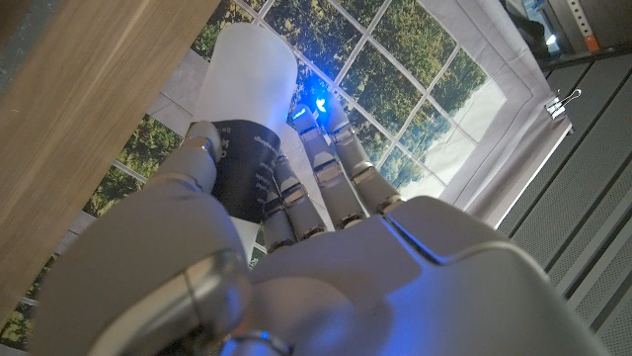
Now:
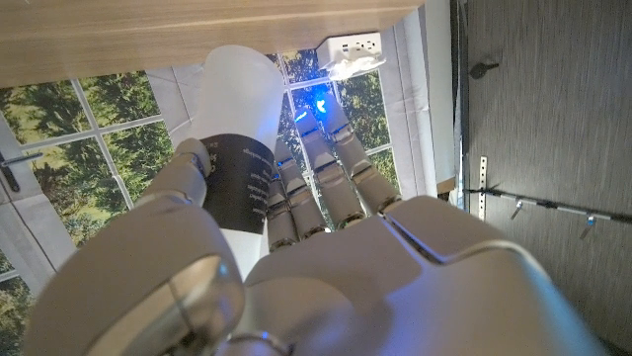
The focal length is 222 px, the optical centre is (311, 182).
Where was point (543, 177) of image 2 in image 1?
out of view
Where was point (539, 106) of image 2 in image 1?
out of view
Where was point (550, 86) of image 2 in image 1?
out of view
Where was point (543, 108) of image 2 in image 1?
out of view
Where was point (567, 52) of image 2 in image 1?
out of view
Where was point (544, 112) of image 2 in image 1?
out of view
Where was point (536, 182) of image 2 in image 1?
out of view
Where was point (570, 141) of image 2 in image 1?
out of view
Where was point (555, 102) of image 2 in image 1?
out of view
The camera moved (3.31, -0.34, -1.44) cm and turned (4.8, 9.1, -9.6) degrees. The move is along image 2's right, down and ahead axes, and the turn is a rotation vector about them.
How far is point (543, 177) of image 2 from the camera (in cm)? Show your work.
Same point in image 1: out of view, so can't triangulate
Estimated depth ≈ 57.1 cm
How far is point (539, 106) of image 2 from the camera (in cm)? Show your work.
Same point in image 1: out of view, so can't triangulate
Estimated depth ≈ 52.2 cm
